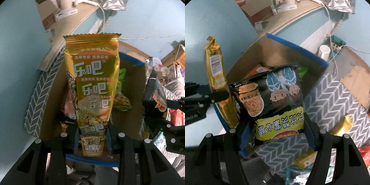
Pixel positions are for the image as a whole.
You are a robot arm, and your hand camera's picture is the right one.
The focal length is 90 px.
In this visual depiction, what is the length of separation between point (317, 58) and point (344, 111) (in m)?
0.19

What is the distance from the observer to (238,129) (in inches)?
3.08

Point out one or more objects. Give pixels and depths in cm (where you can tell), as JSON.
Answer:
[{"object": "black noodle-snack bag", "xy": [272, 97], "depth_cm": 9.3}, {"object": "white cup", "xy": [324, 51], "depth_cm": 74.1}, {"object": "grey chevron mat", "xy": [331, 99], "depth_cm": 24.3}, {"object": "red bag", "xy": [369, 155]}, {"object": "gold pack", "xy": [344, 123], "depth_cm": 19.2}, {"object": "yellow pack", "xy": [304, 160], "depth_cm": 19.4}]

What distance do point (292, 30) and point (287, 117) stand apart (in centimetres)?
55.5

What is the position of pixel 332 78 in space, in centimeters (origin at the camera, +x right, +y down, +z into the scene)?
(18.8, -4.6, 25.4)

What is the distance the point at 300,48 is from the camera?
0.646 ft

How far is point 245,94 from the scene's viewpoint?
0.09 meters

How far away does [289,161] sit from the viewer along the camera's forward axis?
0.748 ft

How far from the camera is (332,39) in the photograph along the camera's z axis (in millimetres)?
880

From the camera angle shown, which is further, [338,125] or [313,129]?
[338,125]

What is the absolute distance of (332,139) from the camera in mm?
61

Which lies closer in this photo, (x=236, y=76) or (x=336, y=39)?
(x=236, y=76)

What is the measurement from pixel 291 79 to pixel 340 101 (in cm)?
23.2

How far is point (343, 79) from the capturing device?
851 millimetres

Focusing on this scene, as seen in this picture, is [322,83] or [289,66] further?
[322,83]

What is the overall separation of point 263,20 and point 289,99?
21.02 inches

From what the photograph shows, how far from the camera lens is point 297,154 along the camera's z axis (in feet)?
0.75

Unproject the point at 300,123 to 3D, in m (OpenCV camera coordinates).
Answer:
(0.026, 0.036, 0.097)
